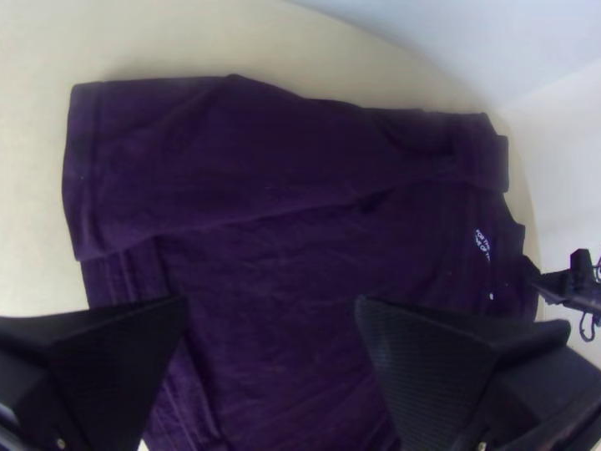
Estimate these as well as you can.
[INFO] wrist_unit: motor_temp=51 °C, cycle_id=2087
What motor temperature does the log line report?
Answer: 51 °C
how far away is the t-shirt at pixel (x=291, y=250) from the camera in this shot
Answer: 0.210 meters from the camera.
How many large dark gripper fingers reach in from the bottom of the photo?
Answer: There are two large dark gripper fingers.
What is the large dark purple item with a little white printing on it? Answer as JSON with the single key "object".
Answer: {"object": "t-shirt"}
Give the 3D distance separating the spot at (x=300, y=270) and the t-shirt at pixel (x=291, y=250).
Answer: 0.016 meters or so.
Can you tell how far the spot at (x=274, y=194) is from the camera?
Answer: Estimated at 0.198 meters.
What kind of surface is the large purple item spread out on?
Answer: It is lying on a plain, cream-coloured surface with a curved edge.
